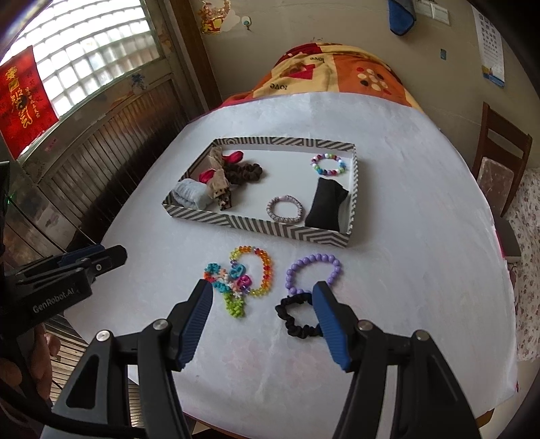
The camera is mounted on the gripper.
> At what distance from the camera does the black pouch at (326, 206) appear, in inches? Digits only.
11.2
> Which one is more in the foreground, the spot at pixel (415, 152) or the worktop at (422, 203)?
worktop at (422, 203)
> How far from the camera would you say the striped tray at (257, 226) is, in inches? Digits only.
12.0
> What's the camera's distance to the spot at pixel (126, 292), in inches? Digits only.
11.8
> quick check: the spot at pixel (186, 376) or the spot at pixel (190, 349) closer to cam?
spot at pixel (190, 349)
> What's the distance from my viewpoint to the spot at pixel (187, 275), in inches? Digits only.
11.8
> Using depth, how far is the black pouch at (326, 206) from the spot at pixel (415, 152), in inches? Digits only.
12.7
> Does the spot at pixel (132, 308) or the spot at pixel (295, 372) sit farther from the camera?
spot at pixel (132, 308)
